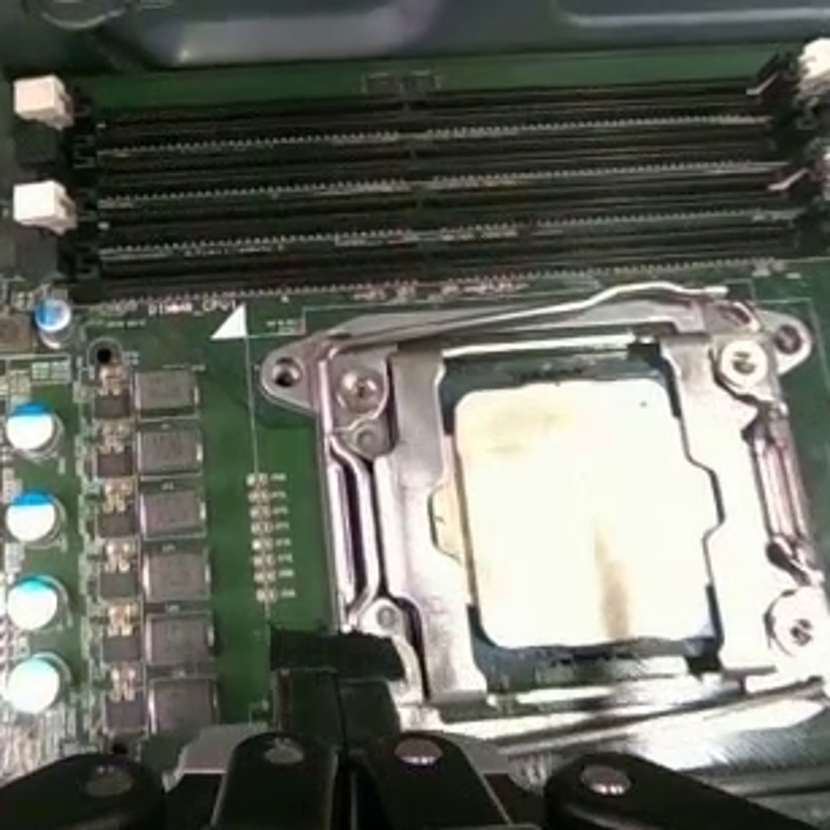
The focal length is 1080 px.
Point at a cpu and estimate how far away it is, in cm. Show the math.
Location: (582, 515)
Edges: (566, 377), (586, 643)
Apparent size = sqrt((586 - 566)^2 + (643 - 377)^2) = 267 px
Real size: about 4.5 cm
Depth = focal length * real size / apparent size = 1080 * 4.5 / 267 = 18.2 cm
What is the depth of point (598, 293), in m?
0.200
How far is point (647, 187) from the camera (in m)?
0.206
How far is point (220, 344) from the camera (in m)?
0.197
